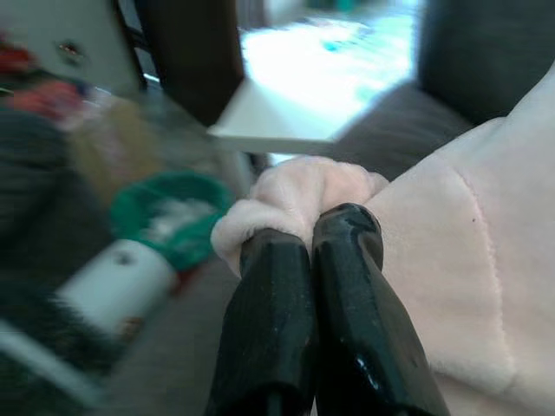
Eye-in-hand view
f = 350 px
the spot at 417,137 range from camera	44.5 cm
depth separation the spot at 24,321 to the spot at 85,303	8.9 cm
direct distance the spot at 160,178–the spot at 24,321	61.0 cm
